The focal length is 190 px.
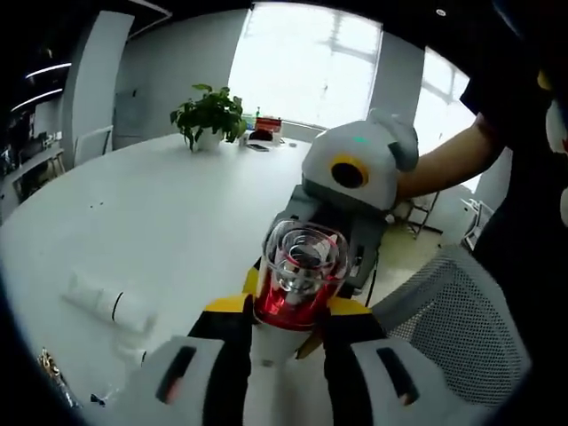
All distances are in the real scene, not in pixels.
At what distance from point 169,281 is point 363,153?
0.898 ft

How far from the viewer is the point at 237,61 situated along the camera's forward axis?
1790 mm

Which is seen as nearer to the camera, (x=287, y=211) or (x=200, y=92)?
(x=287, y=211)

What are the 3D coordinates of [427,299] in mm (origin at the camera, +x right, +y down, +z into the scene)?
(165, 103, 158)

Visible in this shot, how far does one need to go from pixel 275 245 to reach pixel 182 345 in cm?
6.4

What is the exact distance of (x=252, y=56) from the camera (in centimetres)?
175.3

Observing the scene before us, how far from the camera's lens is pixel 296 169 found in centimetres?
79.0

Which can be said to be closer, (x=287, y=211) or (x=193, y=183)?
(x=287, y=211)

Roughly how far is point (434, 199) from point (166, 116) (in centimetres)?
388.2

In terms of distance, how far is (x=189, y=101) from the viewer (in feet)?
2.221

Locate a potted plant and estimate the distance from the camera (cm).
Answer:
[209, 115], 69.6 cm

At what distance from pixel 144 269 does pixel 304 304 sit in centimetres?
26.3

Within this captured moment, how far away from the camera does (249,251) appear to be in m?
0.308

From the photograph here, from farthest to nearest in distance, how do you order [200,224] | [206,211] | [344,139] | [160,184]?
1. [160,184]
2. [206,211]
3. [200,224]
4. [344,139]

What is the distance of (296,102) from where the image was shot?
2.042 meters

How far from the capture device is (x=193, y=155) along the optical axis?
73.4 cm

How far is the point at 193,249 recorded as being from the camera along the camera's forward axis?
279 millimetres

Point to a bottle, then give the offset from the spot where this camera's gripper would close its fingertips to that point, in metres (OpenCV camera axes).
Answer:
[297,274], offset (0.007, -0.022, -0.044)

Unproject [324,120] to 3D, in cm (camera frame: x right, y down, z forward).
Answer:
(45.4, -114.8, 211.7)
